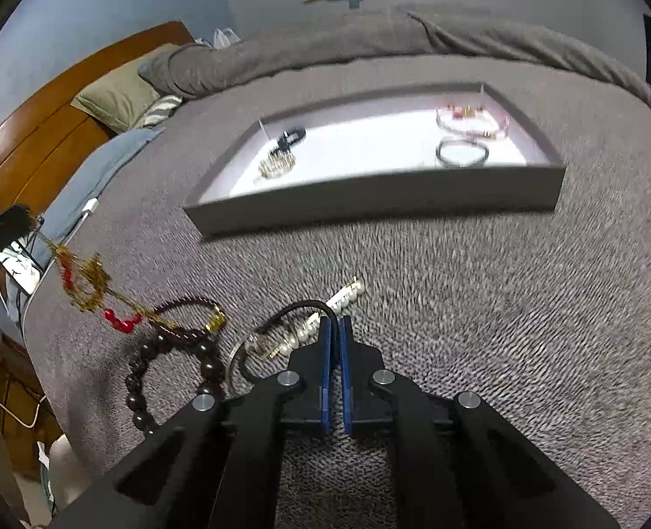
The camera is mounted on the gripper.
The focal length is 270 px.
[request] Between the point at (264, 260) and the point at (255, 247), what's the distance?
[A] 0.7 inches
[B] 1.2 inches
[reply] [A]
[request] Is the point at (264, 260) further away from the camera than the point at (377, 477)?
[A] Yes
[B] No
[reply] [A]
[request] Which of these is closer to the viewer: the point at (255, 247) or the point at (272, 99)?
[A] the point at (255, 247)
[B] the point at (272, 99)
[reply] [A]
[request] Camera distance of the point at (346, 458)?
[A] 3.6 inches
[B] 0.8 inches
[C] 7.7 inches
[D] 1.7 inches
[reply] [A]
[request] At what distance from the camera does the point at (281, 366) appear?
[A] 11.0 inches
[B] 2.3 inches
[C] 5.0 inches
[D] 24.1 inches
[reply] [C]
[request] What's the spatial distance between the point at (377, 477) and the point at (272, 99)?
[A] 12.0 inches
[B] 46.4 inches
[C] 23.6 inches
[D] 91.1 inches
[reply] [C]
